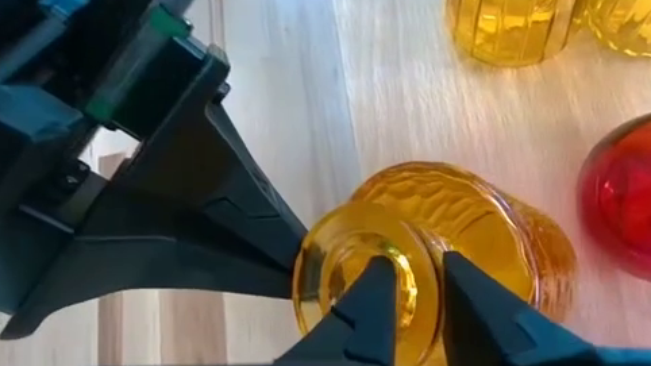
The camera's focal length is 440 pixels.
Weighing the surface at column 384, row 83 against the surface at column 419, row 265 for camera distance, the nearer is the surface at column 419, row 265.
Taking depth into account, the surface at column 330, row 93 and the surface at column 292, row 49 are 4 cm apart.
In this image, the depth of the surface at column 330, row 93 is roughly 29 cm.
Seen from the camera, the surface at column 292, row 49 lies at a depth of 30 cm.
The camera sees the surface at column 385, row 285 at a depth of 8 cm.
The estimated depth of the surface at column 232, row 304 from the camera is 27 cm.
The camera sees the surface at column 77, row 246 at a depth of 10 cm.
